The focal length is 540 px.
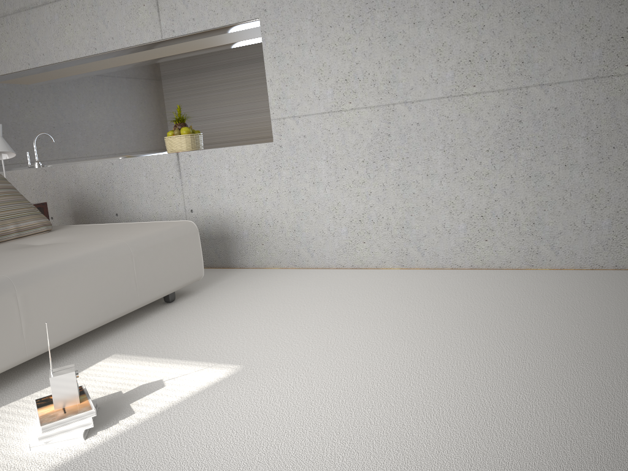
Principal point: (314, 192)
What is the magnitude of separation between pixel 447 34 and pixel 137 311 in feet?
9.05

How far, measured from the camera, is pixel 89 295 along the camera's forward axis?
117 inches

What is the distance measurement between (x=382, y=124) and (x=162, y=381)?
2278 millimetres

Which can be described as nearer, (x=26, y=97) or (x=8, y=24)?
(x=8, y=24)

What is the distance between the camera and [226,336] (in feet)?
9.60

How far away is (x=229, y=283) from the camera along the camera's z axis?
13.3 feet

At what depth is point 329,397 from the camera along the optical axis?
6.98 ft

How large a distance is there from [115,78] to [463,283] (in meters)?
7.05

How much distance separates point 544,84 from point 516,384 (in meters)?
2.06

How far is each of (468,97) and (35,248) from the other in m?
2.93

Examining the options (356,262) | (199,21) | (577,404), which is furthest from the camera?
(199,21)

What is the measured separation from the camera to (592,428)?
1730mm

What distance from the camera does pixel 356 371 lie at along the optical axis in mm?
2330

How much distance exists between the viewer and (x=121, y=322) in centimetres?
338

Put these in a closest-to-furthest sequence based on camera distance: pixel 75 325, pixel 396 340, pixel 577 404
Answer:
pixel 577 404 → pixel 396 340 → pixel 75 325

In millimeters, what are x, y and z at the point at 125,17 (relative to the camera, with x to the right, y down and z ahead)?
(-1626, -1506, 4673)

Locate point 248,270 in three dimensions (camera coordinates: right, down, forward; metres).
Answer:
(-0.53, 0.64, 4.40)

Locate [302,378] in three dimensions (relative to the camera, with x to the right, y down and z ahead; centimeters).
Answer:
(-5, 80, 232)

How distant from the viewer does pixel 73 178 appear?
519 cm

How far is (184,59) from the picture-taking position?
9.37 metres

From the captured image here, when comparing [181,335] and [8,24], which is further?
[8,24]

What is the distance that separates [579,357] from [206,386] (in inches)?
61.7
